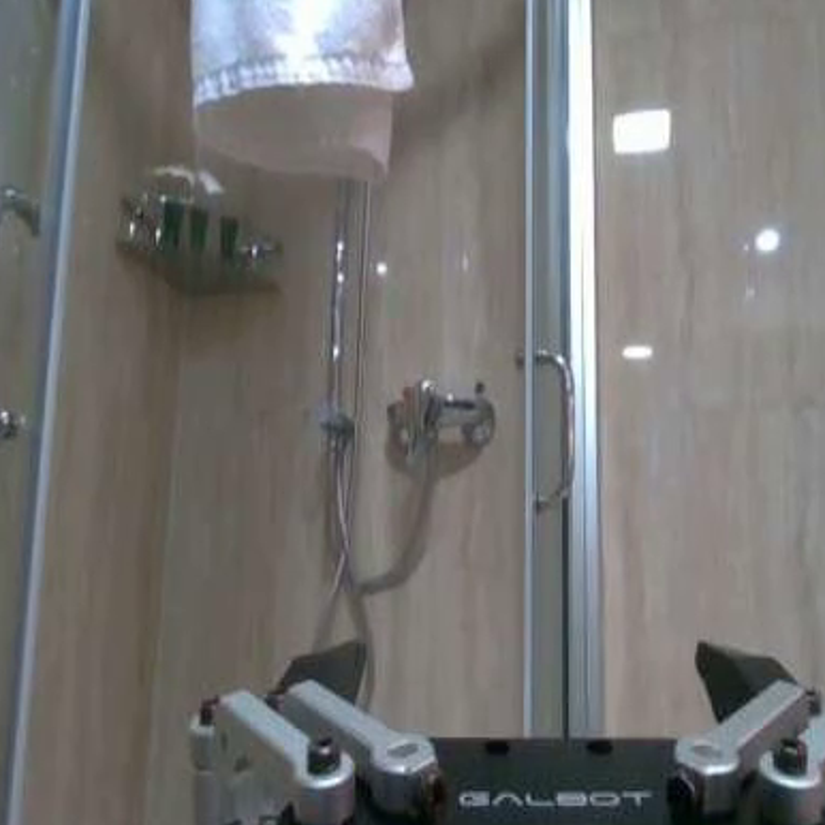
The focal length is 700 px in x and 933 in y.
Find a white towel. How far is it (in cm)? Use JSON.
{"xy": [298, 13], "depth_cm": 52.1}
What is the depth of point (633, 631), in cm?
120.1
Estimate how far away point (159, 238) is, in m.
1.359
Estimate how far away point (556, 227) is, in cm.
94.7
